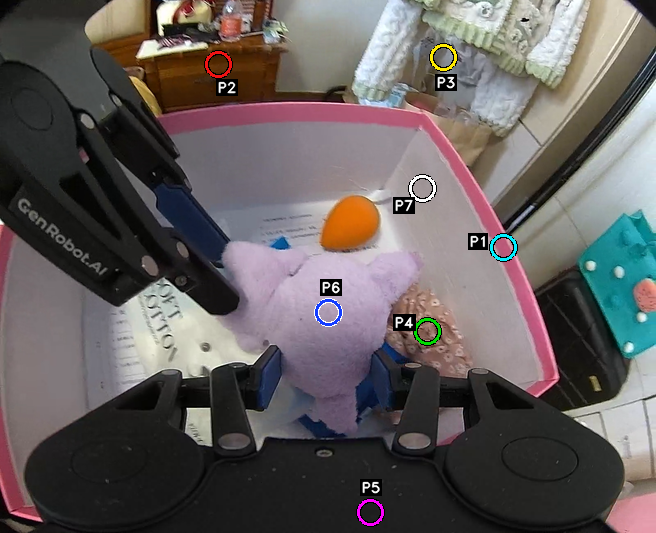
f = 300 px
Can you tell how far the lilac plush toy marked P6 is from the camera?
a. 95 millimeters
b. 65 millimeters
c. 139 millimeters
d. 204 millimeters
c

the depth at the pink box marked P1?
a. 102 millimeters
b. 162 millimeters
b

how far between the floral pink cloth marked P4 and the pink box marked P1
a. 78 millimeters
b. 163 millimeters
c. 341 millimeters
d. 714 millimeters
a

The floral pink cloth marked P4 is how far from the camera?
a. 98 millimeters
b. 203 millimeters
b

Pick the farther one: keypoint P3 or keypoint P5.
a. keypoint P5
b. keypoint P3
b

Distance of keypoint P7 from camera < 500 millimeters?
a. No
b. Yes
b

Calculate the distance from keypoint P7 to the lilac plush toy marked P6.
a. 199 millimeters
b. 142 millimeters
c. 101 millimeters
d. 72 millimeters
b

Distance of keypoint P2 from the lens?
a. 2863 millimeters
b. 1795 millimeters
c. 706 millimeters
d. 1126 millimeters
c

